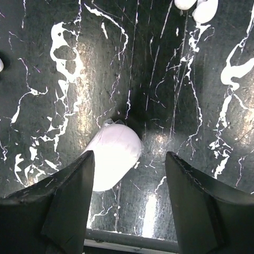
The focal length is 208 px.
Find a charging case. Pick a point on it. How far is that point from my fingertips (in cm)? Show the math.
Where the fingertips would meet: at (128, 156), depth ≈ 14.9 cm
Charging case: at (113, 153), depth ≈ 16.1 cm
Ahead = object depth − fingertip depth = 16.1 − 14.9 = 1.2 cm
Right of the fingertips ≈ -1.2 cm
Down from the fingertips ≈ 0.0 cm
Straight-line distance = √(ahead² + right² + down²) = √(1.2² + (-1.2)² + 0.0²) = 1.7 cm
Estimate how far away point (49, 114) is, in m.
0.18
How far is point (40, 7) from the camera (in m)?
0.15
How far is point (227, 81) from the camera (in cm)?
15.4
